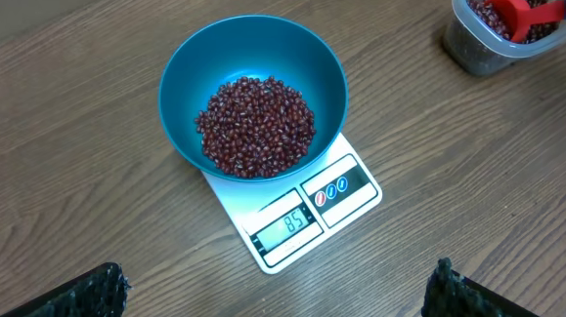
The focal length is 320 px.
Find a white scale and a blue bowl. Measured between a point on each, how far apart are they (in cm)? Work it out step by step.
White scale: at (288, 212), depth ≈ 33.1 cm
Blue bowl: at (253, 46), depth ≈ 33.4 cm
Difference across the image ≈ 17.8 cm
Depth difference = 33.4 - 33.1 = 0.3 cm
Straight-line distance = √(difference across the image² + depth difference²) = √(17.8² + 0.3²) = 17.8 cm
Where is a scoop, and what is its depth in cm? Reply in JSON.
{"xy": [520, 17], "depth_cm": 35.7}
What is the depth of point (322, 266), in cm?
33.2
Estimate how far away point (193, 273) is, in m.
0.328
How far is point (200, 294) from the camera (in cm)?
32.2
